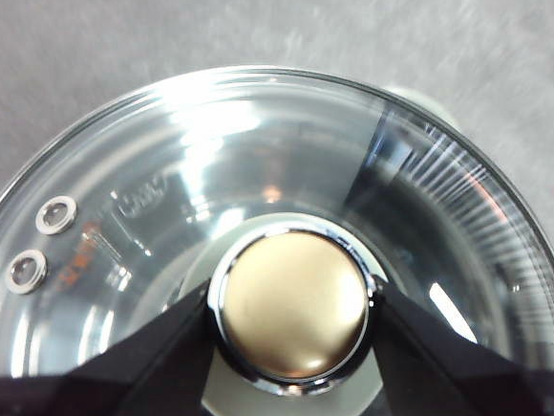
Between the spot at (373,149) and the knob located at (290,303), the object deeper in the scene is the spot at (373,149).
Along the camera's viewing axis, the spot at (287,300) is 108 mm out.
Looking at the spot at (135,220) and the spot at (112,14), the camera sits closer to the spot at (135,220).
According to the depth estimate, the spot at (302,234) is 115 mm from the camera.
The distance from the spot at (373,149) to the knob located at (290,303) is 130 mm.
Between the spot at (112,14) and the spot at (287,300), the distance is 406 mm.
